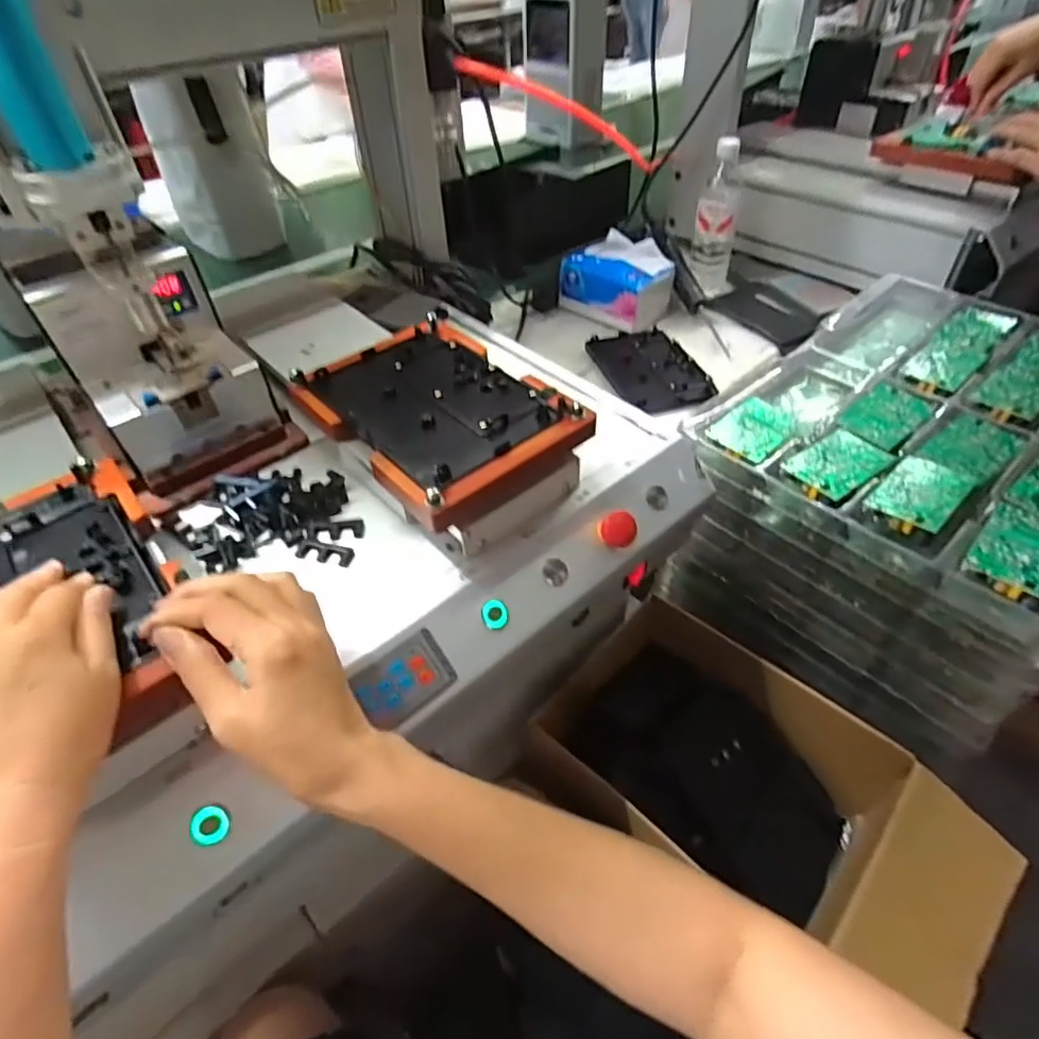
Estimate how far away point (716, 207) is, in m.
0.927
